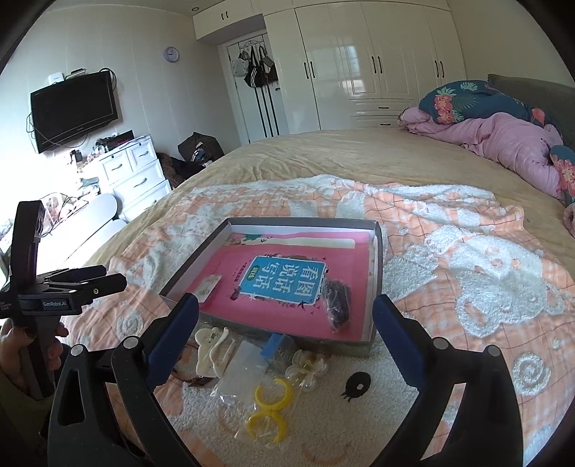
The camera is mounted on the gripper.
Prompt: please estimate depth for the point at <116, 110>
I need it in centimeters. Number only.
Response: 117.2

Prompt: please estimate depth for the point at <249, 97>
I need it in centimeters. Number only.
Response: 288.0

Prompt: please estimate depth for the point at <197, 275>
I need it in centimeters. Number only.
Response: 37.1

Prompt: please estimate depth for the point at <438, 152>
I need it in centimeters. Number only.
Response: 78.5

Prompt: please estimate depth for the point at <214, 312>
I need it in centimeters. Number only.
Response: 29.7

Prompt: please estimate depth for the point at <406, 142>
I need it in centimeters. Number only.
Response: 100.7

